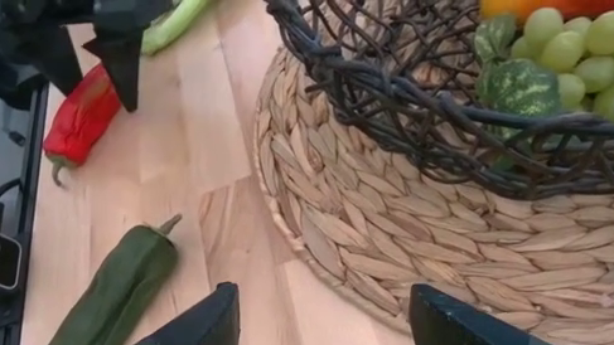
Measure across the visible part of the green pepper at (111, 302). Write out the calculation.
True size ≈ 3.8 cm
Edges: (88, 287), (138, 321)
Size in the image = √((138 − 88)² + (321 − 287)²) = 60 px
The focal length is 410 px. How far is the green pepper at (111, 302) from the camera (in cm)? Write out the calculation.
Depth = focal length × true size ÷ size in the image = 410 × 3.8 ÷ 60 = 26.0 cm
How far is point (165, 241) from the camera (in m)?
0.272
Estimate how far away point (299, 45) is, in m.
0.175
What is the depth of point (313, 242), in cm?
25.5
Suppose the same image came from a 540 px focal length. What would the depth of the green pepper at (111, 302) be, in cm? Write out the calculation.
Depth = focal length × true size ÷ size in the image = 540 × 3.8 ÷ 60 = 34.2 cm
